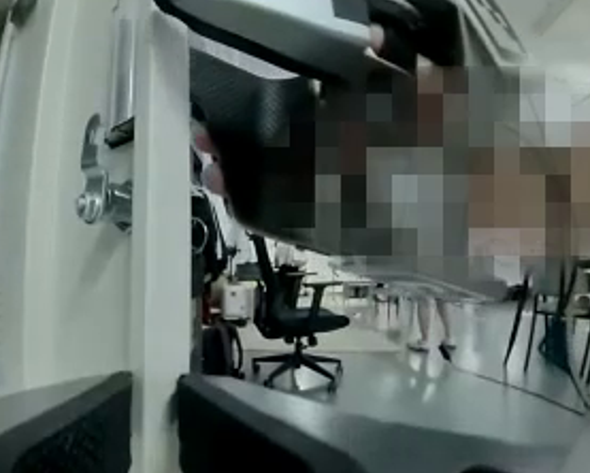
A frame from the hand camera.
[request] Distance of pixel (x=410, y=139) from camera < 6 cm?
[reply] no
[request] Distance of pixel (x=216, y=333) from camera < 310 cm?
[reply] yes
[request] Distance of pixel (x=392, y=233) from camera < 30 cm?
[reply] yes
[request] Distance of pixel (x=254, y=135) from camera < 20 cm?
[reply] yes
